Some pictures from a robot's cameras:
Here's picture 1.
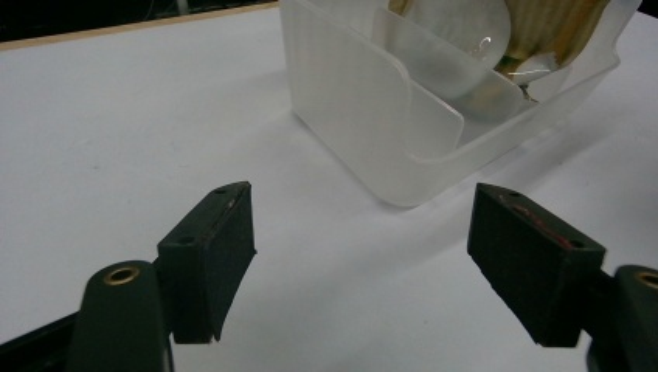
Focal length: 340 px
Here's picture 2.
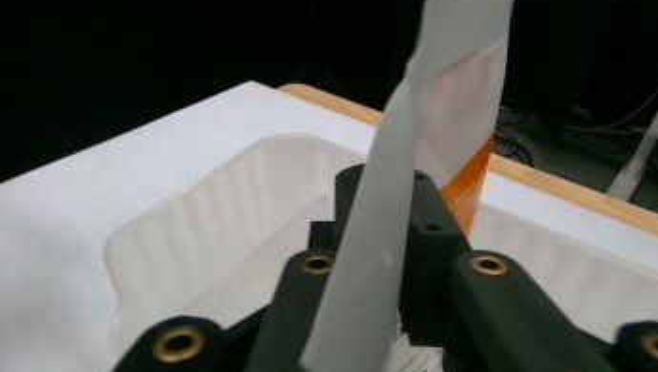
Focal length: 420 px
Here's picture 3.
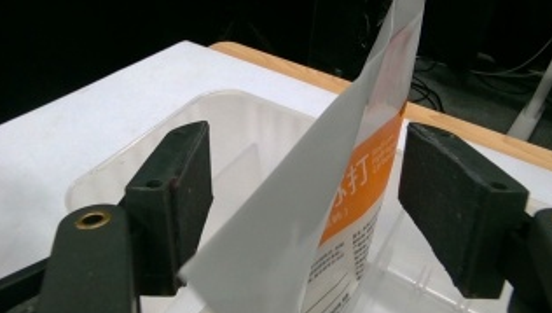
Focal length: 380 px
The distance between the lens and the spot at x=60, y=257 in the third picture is 5.8 cm.
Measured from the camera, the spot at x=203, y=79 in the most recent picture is 44.7 cm away.
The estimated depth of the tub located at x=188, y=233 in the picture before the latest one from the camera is 21.6 cm.
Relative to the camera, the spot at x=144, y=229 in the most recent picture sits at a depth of 7.2 cm.
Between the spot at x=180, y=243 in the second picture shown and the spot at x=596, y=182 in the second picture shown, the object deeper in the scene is the spot at x=596, y=182 in the second picture shown.
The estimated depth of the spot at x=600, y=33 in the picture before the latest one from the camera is 123.9 cm.
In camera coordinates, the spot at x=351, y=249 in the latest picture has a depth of 17.1 cm.
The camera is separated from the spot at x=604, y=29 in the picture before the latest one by 124.2 cm.
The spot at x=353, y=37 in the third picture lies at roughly 148.5 cm from the camera.
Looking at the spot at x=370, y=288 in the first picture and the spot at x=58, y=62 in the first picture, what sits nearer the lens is the spot at x=370, y=288 in the first picture.
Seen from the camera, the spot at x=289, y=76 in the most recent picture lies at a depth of 47.7 cm.
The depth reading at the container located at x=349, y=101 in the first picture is 18.1 cm.
